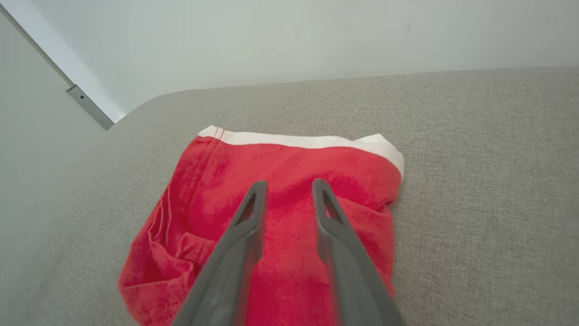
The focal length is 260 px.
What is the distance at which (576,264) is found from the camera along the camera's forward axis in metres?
0.121

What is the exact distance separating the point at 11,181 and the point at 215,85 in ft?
2.558

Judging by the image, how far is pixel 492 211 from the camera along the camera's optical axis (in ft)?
0.517

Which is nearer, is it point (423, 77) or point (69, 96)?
point (423, 77)

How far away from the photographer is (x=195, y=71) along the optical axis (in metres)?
0.750

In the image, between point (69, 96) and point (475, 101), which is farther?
point (69, 96)

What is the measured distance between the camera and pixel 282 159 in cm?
19.5

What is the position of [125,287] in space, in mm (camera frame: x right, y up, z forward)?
(-113, -86, 174)

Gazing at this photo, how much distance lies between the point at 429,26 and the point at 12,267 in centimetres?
69.0

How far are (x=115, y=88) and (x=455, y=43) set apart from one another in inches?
45.07

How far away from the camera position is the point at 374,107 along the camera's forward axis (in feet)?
0.958

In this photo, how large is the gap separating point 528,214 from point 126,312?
302 millimetres

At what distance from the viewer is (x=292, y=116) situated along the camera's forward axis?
33.2 centimetres

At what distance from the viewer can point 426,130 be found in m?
0.234

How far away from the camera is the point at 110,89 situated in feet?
3.480

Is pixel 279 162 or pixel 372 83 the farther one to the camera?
pixel 372 83

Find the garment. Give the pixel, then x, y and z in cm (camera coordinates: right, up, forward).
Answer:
[299,162], at (0.7, 0.0, 18.9)

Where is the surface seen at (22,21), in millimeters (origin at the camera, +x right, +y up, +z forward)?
(-893, 475, 868)
